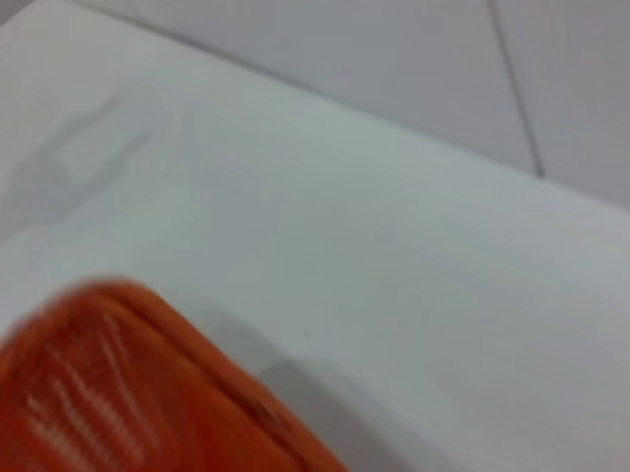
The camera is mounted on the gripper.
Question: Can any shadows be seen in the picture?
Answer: Yes, there are grey shadows on the pale surface.

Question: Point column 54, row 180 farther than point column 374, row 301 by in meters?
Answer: 0.19

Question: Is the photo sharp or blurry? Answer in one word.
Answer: Blurry

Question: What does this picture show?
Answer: A blurry close view of a shiny orange-red object at the lower left, on or above a plain white surface with shadows on it and a pale grey area beyond.

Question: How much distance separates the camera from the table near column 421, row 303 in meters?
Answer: 0.40

